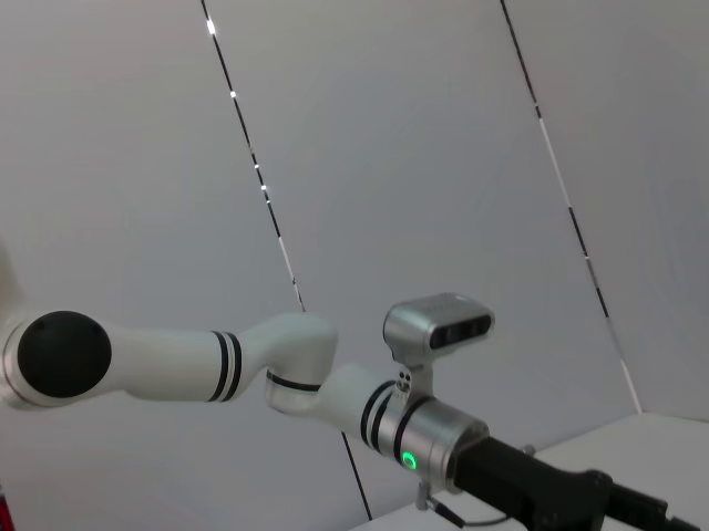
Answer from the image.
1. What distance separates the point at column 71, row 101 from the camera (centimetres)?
84.9
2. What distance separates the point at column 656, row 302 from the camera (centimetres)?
84.0
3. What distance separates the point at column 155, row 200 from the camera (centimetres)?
85.9
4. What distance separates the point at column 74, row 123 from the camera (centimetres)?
84.9
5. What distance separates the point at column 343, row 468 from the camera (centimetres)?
89.1
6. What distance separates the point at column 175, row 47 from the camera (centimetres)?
87.5
